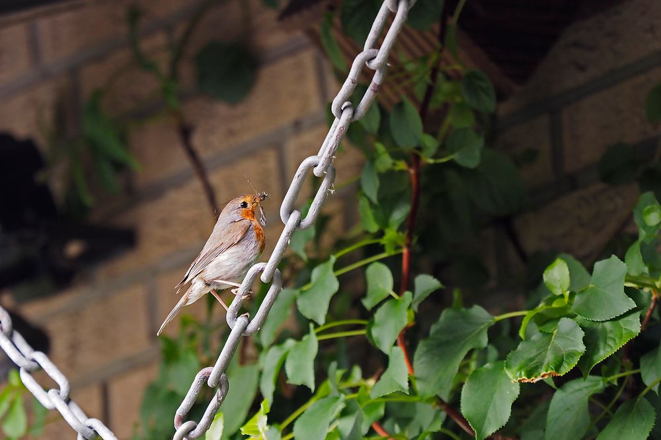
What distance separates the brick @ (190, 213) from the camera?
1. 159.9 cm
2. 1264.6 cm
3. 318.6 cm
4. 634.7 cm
1
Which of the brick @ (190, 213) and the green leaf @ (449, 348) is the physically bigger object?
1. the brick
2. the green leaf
1
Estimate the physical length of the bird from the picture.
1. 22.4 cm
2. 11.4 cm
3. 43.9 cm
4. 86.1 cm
2
